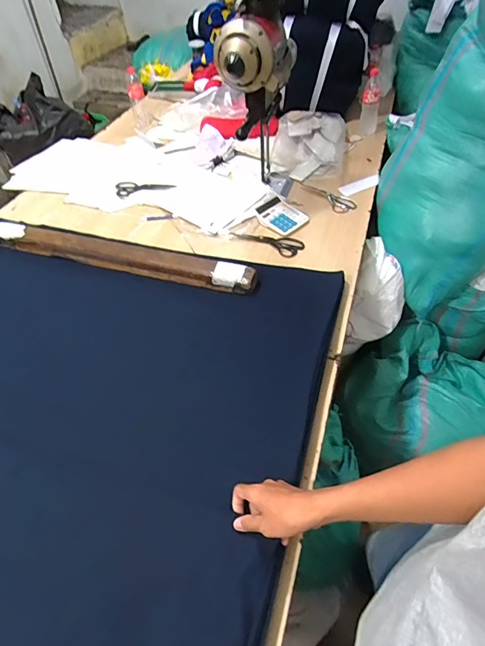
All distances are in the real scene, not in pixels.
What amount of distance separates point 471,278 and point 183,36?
2.261m

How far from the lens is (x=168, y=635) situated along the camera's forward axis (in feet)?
1.813

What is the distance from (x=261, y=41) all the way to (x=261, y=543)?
1.027 metres

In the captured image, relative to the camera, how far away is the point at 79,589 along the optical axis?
57.0cm

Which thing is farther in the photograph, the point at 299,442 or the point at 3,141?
the point at 3,141

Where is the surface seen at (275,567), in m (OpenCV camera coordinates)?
(0.051, 0.372, 0.591)

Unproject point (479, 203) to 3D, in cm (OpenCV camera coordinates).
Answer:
(63.0, -31.7, 103.1)

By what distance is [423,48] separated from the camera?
1.712 metres

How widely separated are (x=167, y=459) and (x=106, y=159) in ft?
3.988

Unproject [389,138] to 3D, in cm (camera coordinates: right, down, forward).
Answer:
(58.3, -73.3, 154.3)

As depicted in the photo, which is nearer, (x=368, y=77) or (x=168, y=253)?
(x=168, y=253)

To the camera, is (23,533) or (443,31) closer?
(23,533)

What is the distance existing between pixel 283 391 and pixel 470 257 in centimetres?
75.0

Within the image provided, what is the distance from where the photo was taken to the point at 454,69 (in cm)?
101.9

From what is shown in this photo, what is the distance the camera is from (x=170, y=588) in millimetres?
582

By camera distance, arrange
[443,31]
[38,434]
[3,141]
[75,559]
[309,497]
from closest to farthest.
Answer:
[309,497], [75,559], [38,434], [443,31], [3,141]

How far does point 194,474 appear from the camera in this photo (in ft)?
2.206

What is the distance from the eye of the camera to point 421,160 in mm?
1096

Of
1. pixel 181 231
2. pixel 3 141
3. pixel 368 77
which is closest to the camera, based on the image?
pixel 181 231

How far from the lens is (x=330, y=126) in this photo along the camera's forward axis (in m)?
1.485

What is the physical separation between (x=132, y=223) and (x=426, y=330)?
1.045 metres

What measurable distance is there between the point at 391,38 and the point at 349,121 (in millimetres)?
429

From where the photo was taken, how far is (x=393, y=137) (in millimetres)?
1530
